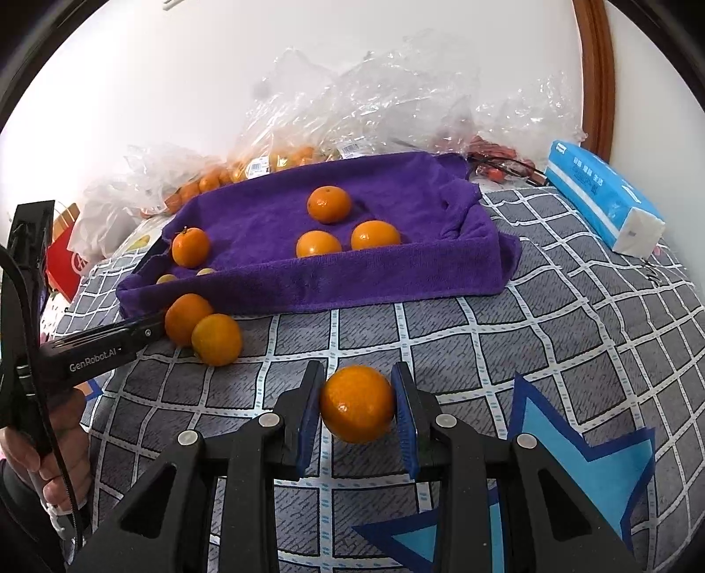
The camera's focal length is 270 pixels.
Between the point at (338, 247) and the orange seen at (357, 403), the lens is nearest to the orange seen at (357, 403).
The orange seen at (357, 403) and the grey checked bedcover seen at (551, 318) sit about 5.3 inches from each other.
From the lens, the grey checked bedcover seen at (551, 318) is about 5.6 inches away.
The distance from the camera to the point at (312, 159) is 14.7 inches.
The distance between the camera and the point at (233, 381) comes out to 5.9 inches.
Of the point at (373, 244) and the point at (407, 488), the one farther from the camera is the point at (373, 244).
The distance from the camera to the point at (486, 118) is 13.0 inches.
